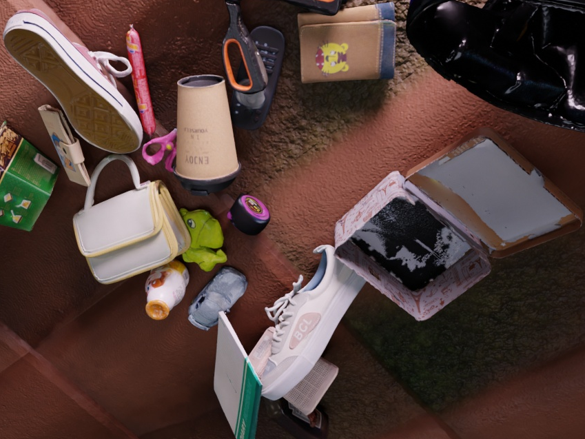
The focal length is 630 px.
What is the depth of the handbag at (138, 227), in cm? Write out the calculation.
Opposite edges: (102, 159), (157, 268)
Actual span ≈ 18.0 cm
Span in the image = √((157 - 102)² + (268 - 159)²) = 122 px
Depth = focal length · actual span / span in the image = 630 · 18.0 / 122 = 93.0 cm
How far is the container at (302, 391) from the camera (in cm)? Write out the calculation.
Opposite edges: (253, 347), (324, 394)
Actual span ≈ 13.5 cm
Span in the image = √((324 - 253)² + (394 - 347)²) = 85 px
Depth = focal length · actual span / span in the image = 630 · 13.5 / 85 = 100.1 cm
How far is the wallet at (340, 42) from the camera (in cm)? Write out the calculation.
Opposite edges: (299, 41), (395, 41)
Actual span ≈ 11.7 cm
Span in the image = 395 - 299 = 96 px
Depth = focal length · actual span / span in the image = 630 · 11.7 / 96 = 76.8 cm
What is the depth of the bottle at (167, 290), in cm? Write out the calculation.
Opposite edges: (175, 260), (155, 320)
Actual span ≈ 9.6 cm
Span in the image = √((175 - 155)² + (320 - 260)²) = 63 px
Depth = focal length · actual span / span in the image = 630 · 9.6 / 63 = 96.0 cm
